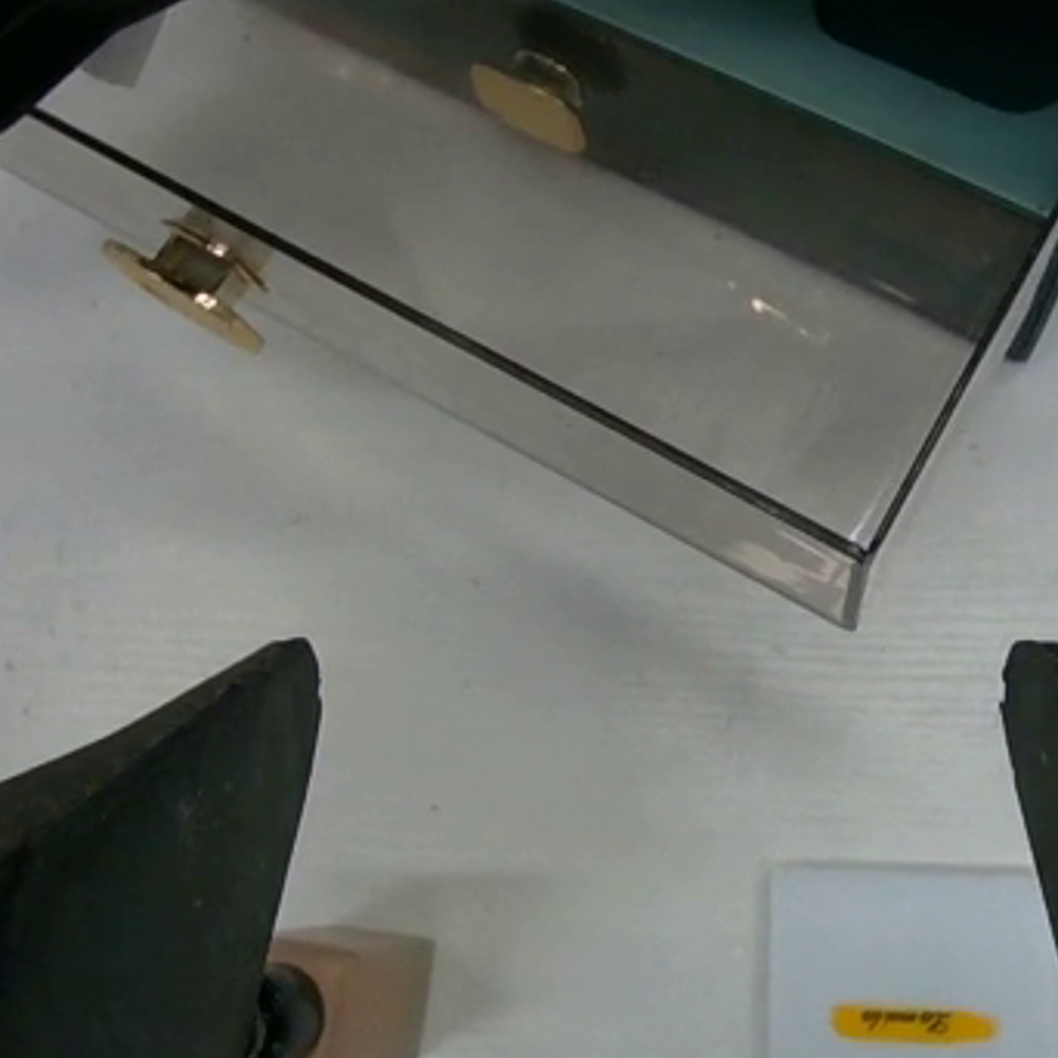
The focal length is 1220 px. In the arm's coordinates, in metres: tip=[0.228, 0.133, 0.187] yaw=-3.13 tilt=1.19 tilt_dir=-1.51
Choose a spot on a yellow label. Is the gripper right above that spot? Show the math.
Yellow label: at (861, 1022)
Where the gripper would land: (748, 816)
Offset right in the picture ≈ 0.028 m
Offset up in the picture ≈ -0.053 m
Picture right, in the arm's axes = (cos(yaw), sin(yaw)) = (cos(-3.13), sin(-3.13)) = (-1.000, -0.012)
Picture up, in the arm's axes = (-sin(yaw), cos(yaw)) = (0.012, -1.000)
Move = offset right × picture right + offset up × picture up = 0.028 × (-1.000, -0.012) + (-0.053) × (0.012, -1.000) = (-0.029, 0.053) m
New position = tip + move = (0.228, 0.133) + (-0.029, 0.053) = (0.199, 0.186) m
Length of the move = √((-0.029)² + 0.053²) = 0.060 m
Lined up (within 0.02 m)? 0.060 ≥ 0.02, so no
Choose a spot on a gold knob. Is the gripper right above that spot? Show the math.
Gold knob: at (196, 276)
Where the gripper would land: (748, 816)
Offset right in the picture ≈ -0.111 m
Offset up in the picture ≈ 0.107 m
Picture right, in the arm's axes = (cos(yaw), sin(yaw)) = (cos(-3.13), sin(-3.13)) = (-1.000, -0.012)
Picture up, in the arm's axes = (-sin(yaw), cos(yaw)) = (0.012, -1.000)
Move = offset right × picture right + offset up × picture up = -0.111 × (-1.000, -0.012) + 0.107 × (0.012, -1.000) = (0.112, -0.106) m
New position = tip + move = (0.228, 0.133) + (0.112, -0.106) = (0.340, 0.027) m
Length of the move = √(0.112² + (-0.106)²) = 0.154 m
Lined up (within 0.02 m)? 0.154 ≥ 0.02, so no
